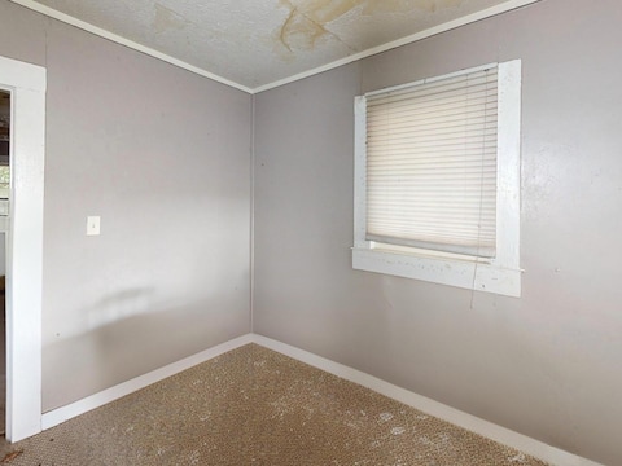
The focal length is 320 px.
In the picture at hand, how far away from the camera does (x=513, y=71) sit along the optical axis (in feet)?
5.55

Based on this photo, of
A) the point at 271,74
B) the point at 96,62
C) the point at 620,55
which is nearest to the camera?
the point at 620,55

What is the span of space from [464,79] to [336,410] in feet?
6.92

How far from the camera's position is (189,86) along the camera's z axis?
2.36m

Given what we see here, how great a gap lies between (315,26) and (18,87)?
1.63 meters

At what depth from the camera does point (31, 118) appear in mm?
1566

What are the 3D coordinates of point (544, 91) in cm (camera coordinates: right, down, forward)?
(114, -70, 163)

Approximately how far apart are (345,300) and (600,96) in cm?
176

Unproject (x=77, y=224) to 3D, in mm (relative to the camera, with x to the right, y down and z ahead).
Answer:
(-1398, -50, 1785)

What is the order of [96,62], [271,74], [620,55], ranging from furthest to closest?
1. [271,74]
2. [96,62]
3. [620,55]

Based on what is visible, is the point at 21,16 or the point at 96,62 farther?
the point at 96,62

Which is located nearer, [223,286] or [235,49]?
[235,49]

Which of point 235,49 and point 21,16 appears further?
point 235,49

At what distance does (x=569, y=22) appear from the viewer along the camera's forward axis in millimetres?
1564

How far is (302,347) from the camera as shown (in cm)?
263

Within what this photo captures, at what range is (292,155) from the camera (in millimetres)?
2612

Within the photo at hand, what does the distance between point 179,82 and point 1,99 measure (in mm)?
1994

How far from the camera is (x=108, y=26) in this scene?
5.94 ft

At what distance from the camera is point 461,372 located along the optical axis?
6.24 feet

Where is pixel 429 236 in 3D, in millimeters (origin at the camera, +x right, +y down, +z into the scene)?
(717, 20, 1988)

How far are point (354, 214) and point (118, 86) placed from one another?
177cm

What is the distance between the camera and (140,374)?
2142 millimetres

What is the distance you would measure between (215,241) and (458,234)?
1.82 meters
